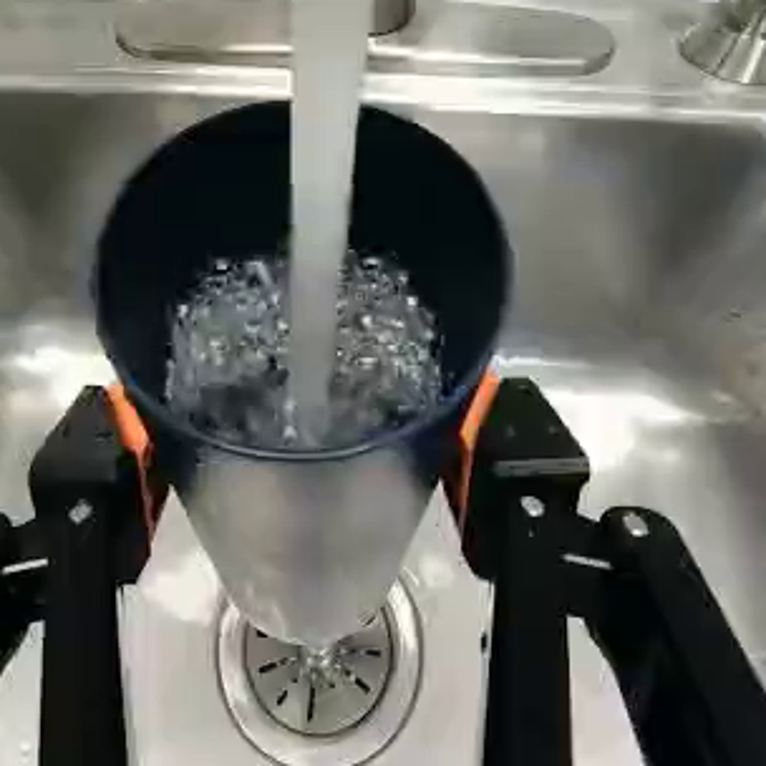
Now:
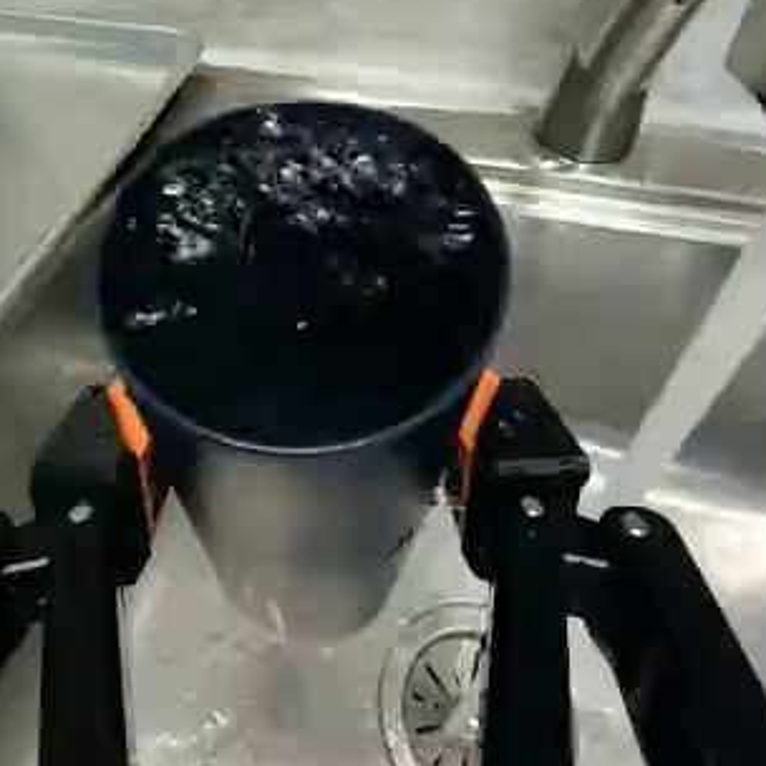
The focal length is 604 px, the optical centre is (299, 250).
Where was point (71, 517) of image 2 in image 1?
on the gripper
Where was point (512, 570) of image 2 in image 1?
on the gripper
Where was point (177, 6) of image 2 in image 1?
out of view
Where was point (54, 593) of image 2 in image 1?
on the gripper
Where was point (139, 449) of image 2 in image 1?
on the gripper
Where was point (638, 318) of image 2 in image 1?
hidden
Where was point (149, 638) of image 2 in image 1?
out of view
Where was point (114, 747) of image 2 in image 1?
on the gripper
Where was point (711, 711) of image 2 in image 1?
on the gripper
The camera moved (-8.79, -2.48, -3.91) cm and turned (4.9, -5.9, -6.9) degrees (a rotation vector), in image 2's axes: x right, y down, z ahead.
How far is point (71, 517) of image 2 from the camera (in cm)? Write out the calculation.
Match in image 1: it moves with the camera, so can't triangulate
Estimated depth ≈ 11.8 cm
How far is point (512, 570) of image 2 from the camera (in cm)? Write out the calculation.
Match in image 1: it moves with the camera, so can't triangulate
Estimated depth ≈ 11.0 cm
